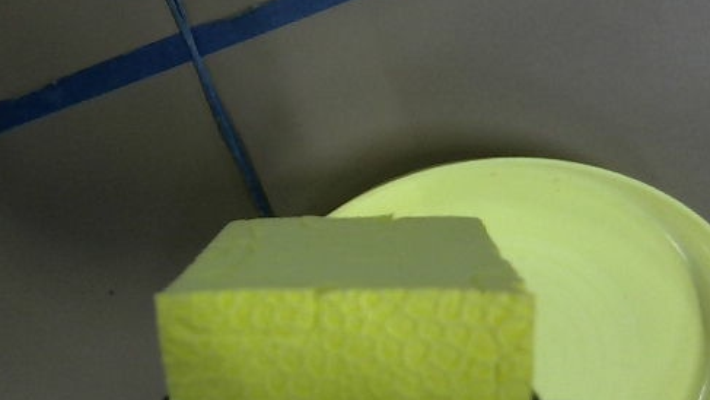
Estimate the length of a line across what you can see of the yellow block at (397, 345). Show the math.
Physical size ≈ 6.5 cm
Opposite edges: (161, 345), (532, 345)
Apparent size = 532 - 161 = 371 px
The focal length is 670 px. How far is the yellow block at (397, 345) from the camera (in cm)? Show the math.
Depth = focal length × physical size / apparent size = 670 × 6.5 / 371 = 11.7 cm
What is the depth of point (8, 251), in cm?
25.6
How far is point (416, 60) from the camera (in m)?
0.224
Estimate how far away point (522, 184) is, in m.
0.230
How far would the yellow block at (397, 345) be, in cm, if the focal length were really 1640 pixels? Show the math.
Depth = focal length × physical size / apparent size = 1640 × 6.5 / 371 = 28.7 cm
